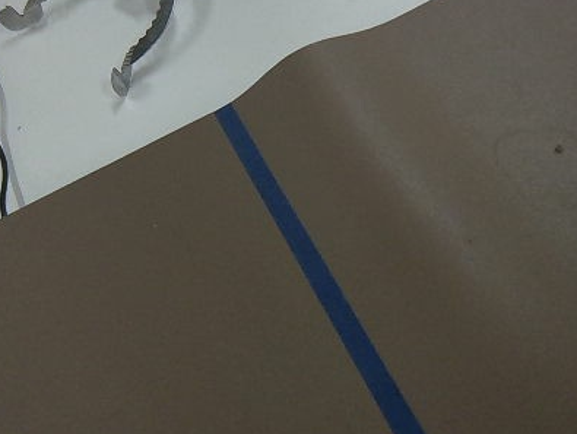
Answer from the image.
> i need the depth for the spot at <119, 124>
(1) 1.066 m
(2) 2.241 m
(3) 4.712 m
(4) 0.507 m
4
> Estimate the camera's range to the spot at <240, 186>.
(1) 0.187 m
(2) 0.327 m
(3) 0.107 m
2
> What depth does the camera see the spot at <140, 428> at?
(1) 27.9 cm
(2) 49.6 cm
1
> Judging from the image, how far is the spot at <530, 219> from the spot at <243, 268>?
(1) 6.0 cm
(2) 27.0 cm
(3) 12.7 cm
3
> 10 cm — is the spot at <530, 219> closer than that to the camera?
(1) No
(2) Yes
1
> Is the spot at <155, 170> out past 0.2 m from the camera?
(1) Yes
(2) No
1
